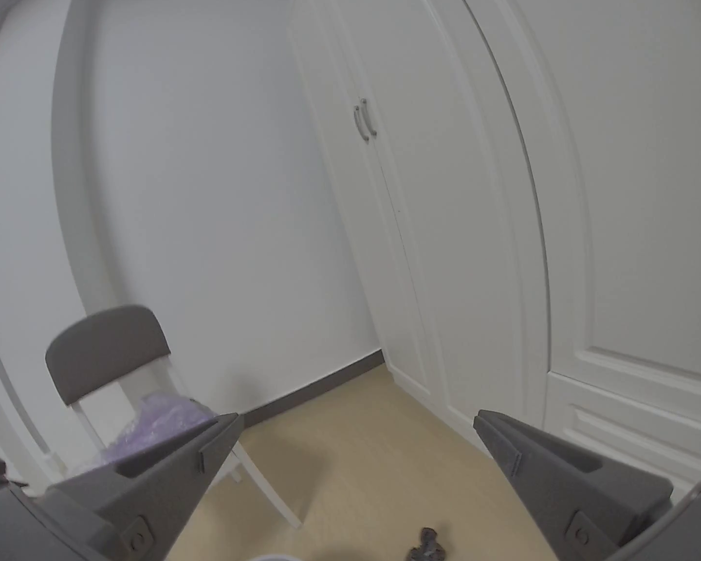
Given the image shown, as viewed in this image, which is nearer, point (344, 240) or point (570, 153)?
point (570, 153)

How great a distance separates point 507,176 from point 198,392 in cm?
140.1

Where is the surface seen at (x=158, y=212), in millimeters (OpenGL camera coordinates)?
(-843, 308, -936)

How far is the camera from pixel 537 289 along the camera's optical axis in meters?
0.36

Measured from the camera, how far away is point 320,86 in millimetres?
776

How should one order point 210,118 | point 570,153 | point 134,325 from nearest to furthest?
1. point 570,153
2. point 134,325
3. point 210,118

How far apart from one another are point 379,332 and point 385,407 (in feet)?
1.12

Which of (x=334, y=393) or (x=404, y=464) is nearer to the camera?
(x=404, y=464)

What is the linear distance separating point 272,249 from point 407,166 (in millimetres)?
768

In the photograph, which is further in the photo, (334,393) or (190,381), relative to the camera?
(334,393)

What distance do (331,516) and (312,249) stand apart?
1076mm

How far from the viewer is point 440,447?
738 mm

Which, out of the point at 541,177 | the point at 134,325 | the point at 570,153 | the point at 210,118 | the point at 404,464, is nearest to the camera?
the point at 570,153

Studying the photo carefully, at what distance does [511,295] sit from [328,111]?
82.4 centimetres

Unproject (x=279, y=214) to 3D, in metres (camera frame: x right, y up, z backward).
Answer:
(-0.329, 0.307, -1.135)

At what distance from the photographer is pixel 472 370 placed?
584 millimetres

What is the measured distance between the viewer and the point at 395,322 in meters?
0.92

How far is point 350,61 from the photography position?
1.882ft

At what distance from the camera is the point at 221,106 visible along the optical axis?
3.225 feet

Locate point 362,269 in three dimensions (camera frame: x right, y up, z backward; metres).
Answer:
(0.050, 0.047, -1.023)

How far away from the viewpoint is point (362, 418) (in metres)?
1.02

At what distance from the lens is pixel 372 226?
822 millimetres

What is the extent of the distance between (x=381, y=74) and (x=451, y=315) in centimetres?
61.0
